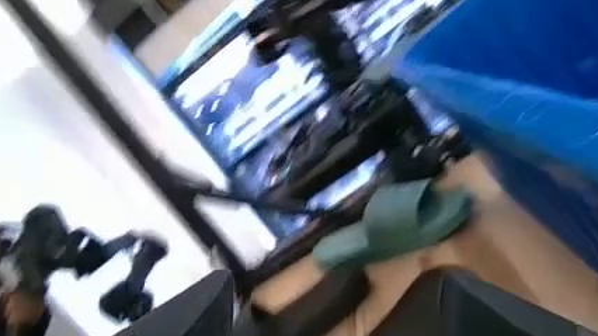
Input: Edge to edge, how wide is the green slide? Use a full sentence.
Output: The green slide is roughly 90 mm across.
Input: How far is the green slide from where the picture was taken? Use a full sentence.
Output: Measured from the camera, the green slide is 566 mm away.
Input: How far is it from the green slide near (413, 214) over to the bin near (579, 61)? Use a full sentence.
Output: The distance separating the green slide near (413, 214) and the bin near (579, 61) is roughly 253 mm.
